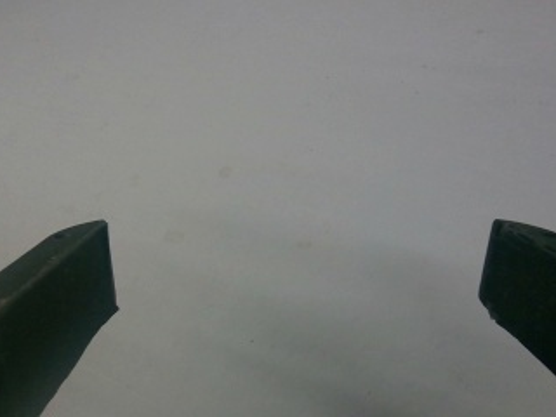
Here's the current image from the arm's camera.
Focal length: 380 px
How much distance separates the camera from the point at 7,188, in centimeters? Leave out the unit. 20.0
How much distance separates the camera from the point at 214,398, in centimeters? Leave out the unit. 12.6
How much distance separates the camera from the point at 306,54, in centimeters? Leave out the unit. 25.5
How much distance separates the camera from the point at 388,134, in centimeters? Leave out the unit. 19.8
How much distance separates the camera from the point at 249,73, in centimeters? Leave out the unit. 24.8
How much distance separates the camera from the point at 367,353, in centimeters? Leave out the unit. 13.1
